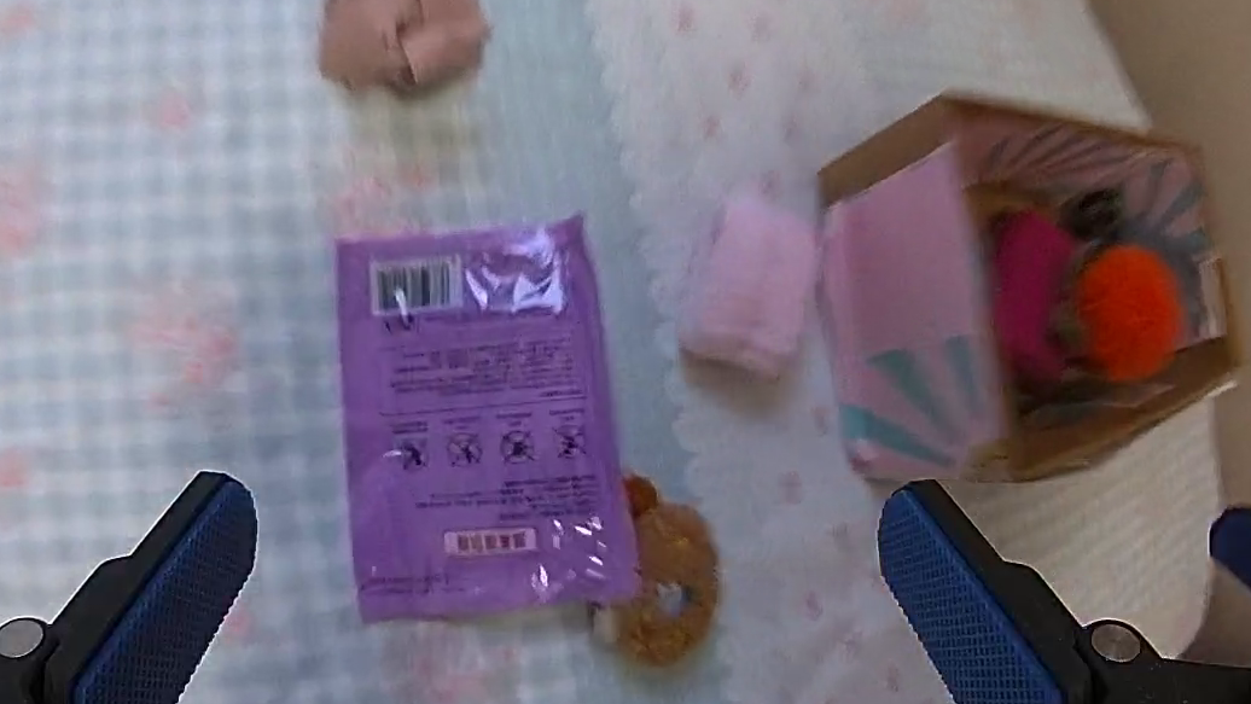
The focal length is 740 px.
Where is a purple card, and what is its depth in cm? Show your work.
Pixel: (479, 429)
Edge pixels: (462, 232), (500, 610)
Size in pixels = sqrt((500 - 462)**2 + (610 - 232)**2) = 380 px
Real size ~ 14.4 cm
Distance = focal length * real size / size in pixels = 740 * 14.4 / 380 = 28.0 cm
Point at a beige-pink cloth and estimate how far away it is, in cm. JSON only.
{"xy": [399, 15], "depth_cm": 26.8}
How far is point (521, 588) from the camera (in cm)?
25.3
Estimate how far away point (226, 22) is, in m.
0.276
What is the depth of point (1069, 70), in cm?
48.6
